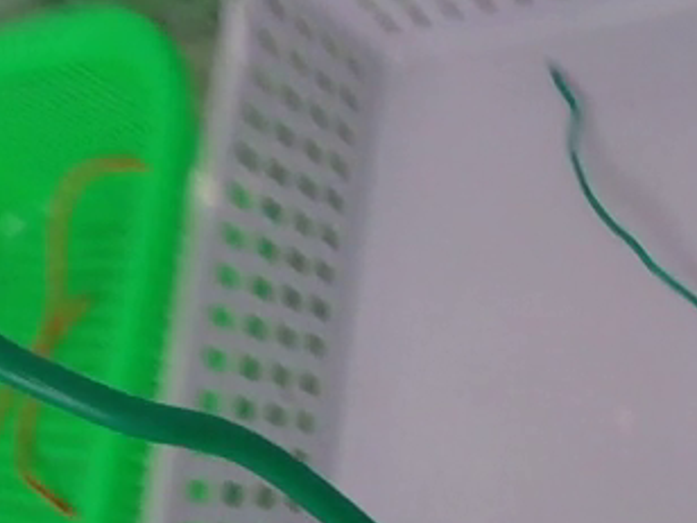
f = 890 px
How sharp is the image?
Soft and slightly blurry
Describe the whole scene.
A pale, whitish-lavender plastic basket with rows of holes in its side sits beside a bright green one. A thin teal wire is in the pale basket, and orange strands are in the green one. A thicker green cable crosses the lower left of the view, in front of both baskets.
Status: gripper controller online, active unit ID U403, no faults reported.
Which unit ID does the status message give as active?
U403
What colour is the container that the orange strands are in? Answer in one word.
Green
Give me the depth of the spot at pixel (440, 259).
34.3 centimetres.
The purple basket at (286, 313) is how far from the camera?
33.4 centimetres.
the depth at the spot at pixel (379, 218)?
36.7 centimetres.
